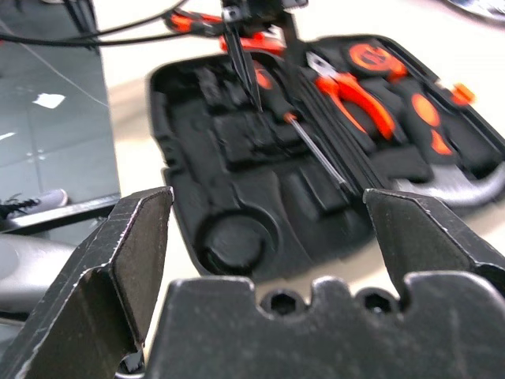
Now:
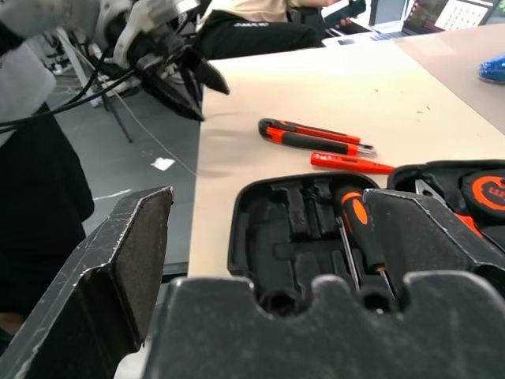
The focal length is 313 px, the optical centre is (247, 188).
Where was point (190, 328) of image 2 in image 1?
on the gripper
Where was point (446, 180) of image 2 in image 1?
[330, 50]
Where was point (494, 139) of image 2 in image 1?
[368, 25]
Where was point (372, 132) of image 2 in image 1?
hidden
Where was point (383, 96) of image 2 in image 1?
out of view
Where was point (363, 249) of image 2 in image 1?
[270, 107]
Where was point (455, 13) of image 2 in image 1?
out of view
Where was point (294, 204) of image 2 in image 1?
[206, 80]
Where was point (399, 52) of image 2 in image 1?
out of view
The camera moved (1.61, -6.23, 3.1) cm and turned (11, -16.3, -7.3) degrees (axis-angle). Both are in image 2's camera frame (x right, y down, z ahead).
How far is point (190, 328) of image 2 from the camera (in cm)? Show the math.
Same point in image 1: it moves with the camera, so can't triangulate
Estimated depth ~ 4.5 cm
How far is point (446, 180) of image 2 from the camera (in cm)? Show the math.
Same point in image 1: (330, 50)
Lens distortion: small
Without the rotation = (330, 50) rotated by (-11, 16.3, 7.3) degrees = (442, 122)
Shift in y = 122 - 180 = -58 px
Pixels from centre = 122 - 188 = -66 px
Depth = (focal length * move down - pixels from centre * move ahead) / shift = (313 * (-6.23) - (-66) * 3.1) / (-58) = (-1949.99 - (-204.6)) / (-58) = -1745.39 / (-58) = 30.1 cm
